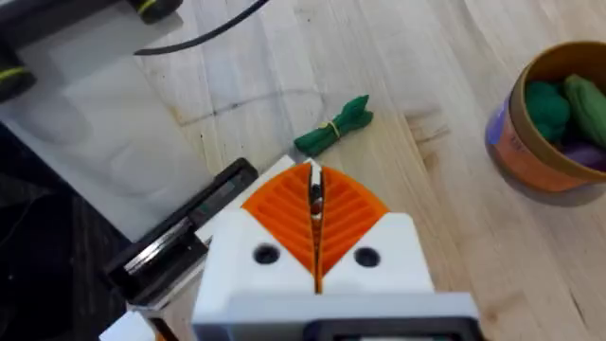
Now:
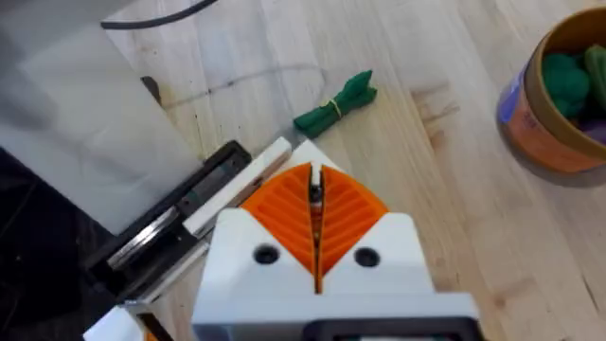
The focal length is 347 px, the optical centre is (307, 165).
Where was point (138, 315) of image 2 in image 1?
[150, 319]
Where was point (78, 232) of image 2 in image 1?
[73, 251]
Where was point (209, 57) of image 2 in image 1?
[215, 81]
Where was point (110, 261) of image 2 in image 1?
[127, 267]
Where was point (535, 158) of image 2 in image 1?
[522, 178]
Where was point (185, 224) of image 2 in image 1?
[196, 233]
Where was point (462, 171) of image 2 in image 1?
[454, 191]
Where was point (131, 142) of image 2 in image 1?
[152, 158]
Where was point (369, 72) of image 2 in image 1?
[366, 97]
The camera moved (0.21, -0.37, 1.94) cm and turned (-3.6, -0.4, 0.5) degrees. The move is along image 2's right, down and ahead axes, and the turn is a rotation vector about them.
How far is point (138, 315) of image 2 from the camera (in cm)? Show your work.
Same point in image 1: (150, 319)
Lens distortion: small
Without the rotation = (150, 319) rotated by (3.6, 0.4, -0.5) degrees = (158, 294)
Parallax in y = 294 - 315 = -21 px
Pixels from centre = 294 - 165 = 129 px
Depth = (focal length * move down - pixels from centre * move ahead) / parallax = (347 * (-0.37) - 129 * 1.94) / (-21) = (-128.39 - 250.26) / (-21) = -378.65 / (-21) = 18.0 cm
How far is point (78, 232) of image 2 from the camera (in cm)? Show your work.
Same point in image 1: (73, 251)
Lens distortion: small
Without the rotation = (73, 251) rotated by (3.6, 0.4, -0.5) degrees = (80, 230)
Parallax in x = 80 - 78 = 2 px, too small to triangulate
Estimated depth: about 133.0 cm
